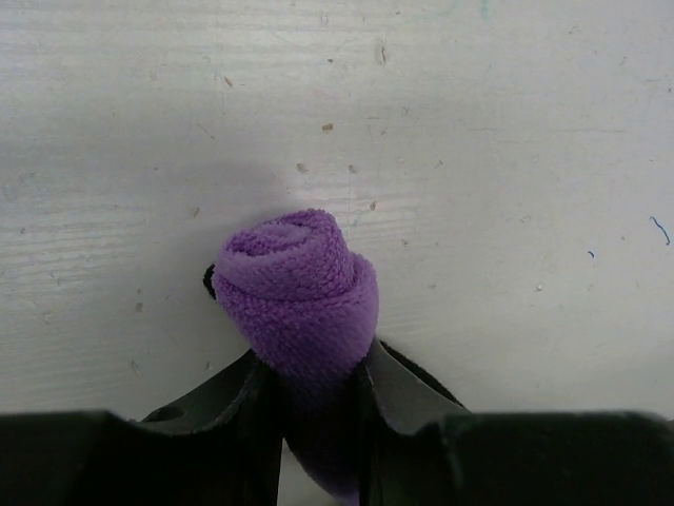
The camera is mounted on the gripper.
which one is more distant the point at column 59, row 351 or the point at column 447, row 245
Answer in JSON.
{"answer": "point at column 447, row 245"}
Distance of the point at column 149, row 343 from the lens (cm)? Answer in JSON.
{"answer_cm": 13.6}
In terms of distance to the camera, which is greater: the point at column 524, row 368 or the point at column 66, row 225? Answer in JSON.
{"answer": "point at column 524, row 368"}
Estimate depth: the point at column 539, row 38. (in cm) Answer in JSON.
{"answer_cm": 14.8}
